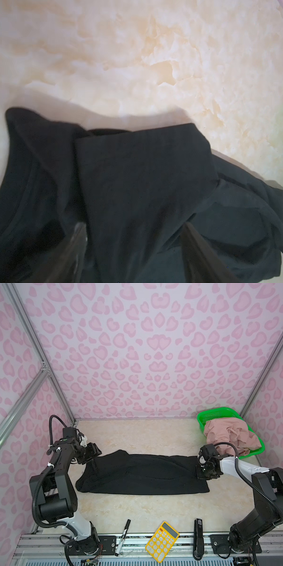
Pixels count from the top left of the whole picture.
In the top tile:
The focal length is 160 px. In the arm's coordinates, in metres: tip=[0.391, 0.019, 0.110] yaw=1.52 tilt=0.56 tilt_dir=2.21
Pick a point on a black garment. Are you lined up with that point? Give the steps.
Black garment: at (144, 171)
Spot straight below the gripper: (97, 183)
Gap right in the picture ≈ 0.058 m
Gap up in the picture ≈ 0.004 m
Picture right, in the arm's axes = (cos(yaw), sin(yaw)) = (cos(1.52), sin(1.52)) = (0.051, 0.999)
Picture up, in the arm's axes = (-sin(yaw), cos(yaw)) = (-0.999, 0.051)
Move = gap right * picture right + gap up * picture up = 0.058 * (0.051, 0.999) + 0.004 * (-0.999, 0.051) = (-0.001, 0.058) m
New position = tip + move = (0.391, 0.019) + (-0.001, 0.058) = (0.390, 0.077) m
Distance to move = sqrt((-0.001)^2 + 0.058^2) = 0.058 m
Lined up (within 0.02 m)? 0.058 >= 0.02, so no
